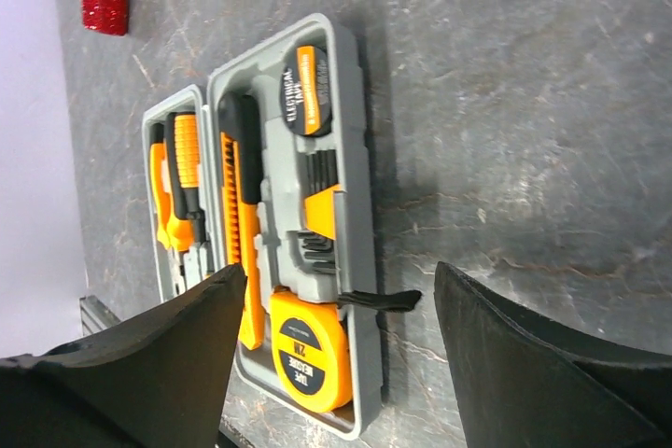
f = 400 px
(1) Relative to my fingertips, how far to the side is the tape measure @ column 310, row 338? [centimetres] Reply in plain English.
Solution: For the tape measure @ column 310, row 338: 1.5 centimeters to the left.
